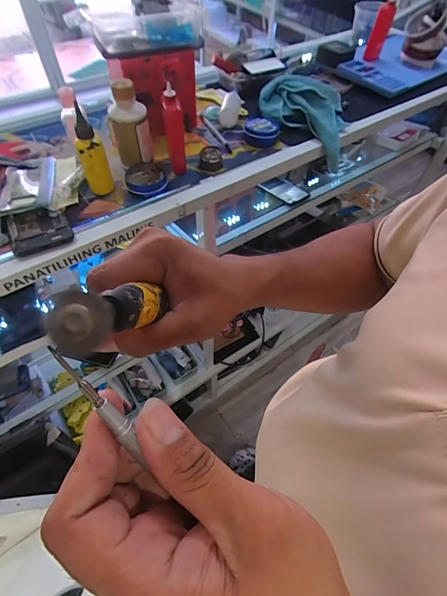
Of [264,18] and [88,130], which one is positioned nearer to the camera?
[88,130]

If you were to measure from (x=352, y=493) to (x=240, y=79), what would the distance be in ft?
2.362

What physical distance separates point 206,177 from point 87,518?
19.03 inches

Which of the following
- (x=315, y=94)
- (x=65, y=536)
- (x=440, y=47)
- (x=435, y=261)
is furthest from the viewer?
(x=440, y=47)

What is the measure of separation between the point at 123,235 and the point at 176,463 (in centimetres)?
37.8

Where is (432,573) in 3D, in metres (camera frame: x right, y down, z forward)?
(0.096, 0.126, 0.145)

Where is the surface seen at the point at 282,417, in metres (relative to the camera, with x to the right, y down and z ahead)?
(0.062, 0.125, 0.333)

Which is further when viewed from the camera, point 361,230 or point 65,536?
point 361,230

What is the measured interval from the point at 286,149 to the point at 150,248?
47.3 centimetres

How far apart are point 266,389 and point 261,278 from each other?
1.232 m

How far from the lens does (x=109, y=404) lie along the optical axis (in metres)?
0.129

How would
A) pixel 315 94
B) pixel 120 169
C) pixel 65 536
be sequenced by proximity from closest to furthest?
1. pixel 65 536
2. pixel 120 169
3. pixel 315 94

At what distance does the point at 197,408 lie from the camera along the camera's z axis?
1.310m

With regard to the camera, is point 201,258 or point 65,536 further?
point 201,258

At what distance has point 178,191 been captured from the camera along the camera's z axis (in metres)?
0.491

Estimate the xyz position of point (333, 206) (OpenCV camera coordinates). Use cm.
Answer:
(41.1, -34.3, 118.5)

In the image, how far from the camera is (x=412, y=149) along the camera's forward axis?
962 mm

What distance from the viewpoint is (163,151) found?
1.795ft

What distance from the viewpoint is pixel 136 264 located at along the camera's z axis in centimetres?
19.2

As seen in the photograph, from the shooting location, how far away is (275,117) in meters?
0.585

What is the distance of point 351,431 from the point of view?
0.722 ft

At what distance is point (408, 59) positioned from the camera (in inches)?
30.77

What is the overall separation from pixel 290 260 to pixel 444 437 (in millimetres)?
181
